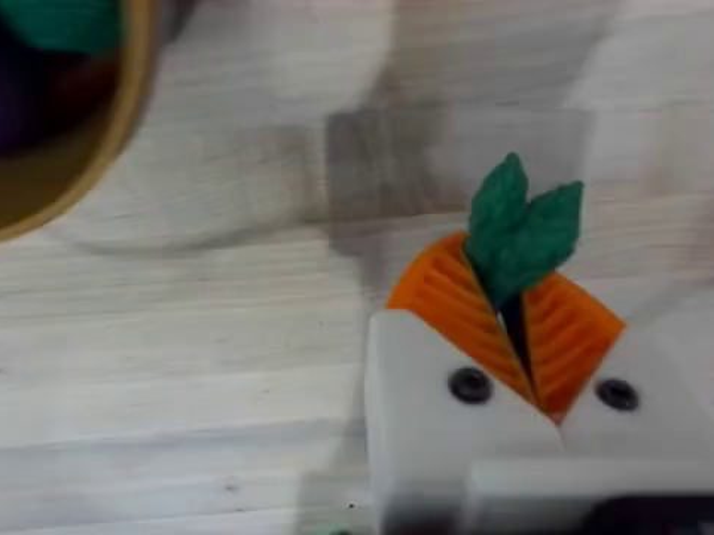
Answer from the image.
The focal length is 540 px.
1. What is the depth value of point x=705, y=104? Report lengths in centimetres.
about 21.9cm
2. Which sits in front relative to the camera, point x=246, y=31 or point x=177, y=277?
point x=246, y=31
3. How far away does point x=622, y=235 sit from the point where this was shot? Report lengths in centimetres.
about 25.0cm
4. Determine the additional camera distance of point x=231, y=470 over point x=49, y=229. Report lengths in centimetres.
about 8.1cm
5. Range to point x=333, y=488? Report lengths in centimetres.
about 32.9cm
